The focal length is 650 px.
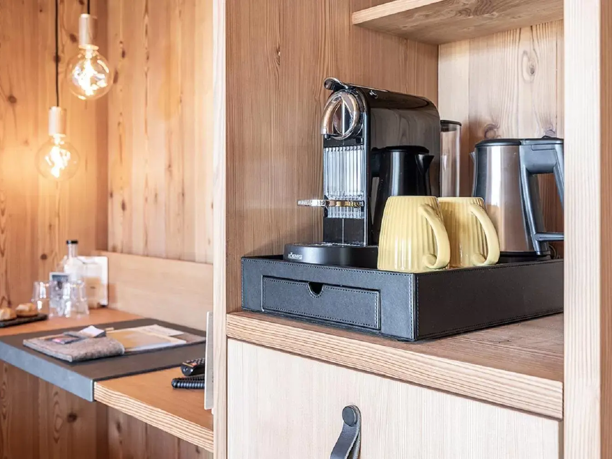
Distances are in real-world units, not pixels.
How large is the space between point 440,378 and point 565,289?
17 cm

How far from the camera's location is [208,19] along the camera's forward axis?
233cm

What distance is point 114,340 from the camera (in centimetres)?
191

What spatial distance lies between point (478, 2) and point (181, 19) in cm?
163

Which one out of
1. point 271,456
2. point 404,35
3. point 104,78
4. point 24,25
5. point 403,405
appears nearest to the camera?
point 403,405

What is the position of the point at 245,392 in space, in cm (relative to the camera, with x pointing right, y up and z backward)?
(-9, -25, -101)

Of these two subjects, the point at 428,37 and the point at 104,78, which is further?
the point at 104,78

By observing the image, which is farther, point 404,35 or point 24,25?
point 24,25

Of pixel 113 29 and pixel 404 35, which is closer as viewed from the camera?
pixel 404 35

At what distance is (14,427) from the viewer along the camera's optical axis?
255 cm

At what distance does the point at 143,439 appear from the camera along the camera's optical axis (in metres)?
2.56

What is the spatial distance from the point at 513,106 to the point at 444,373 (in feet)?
2.32

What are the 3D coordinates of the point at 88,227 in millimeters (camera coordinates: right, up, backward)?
(-939, 10, -2820)

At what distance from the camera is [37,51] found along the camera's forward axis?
2640 mm

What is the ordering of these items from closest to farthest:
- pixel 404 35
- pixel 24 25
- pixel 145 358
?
1. pixel 404 35
2. pixel 145 358
3. pixel 24 25

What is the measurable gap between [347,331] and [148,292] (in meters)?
1.72

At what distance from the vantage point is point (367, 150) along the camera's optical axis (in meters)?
1.05

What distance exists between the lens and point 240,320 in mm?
1019

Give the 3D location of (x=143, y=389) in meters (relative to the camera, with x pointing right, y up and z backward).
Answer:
(-0.38, -0.37, -1.50)

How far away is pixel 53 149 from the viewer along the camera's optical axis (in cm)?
245

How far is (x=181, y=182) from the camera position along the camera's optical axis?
2.48m

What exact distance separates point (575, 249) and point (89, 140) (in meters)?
2.50

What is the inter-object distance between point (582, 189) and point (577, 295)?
105 mm
